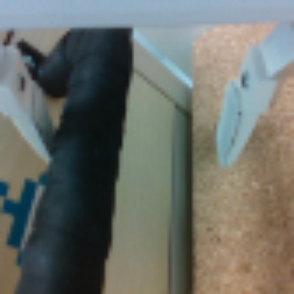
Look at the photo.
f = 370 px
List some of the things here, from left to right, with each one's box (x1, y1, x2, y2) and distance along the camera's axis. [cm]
- light wood cabinet: [0, 32, 189, 294]; 28.2 cm
- black wrapped tube: [18, 28, 133, 294]; 13.2 cm

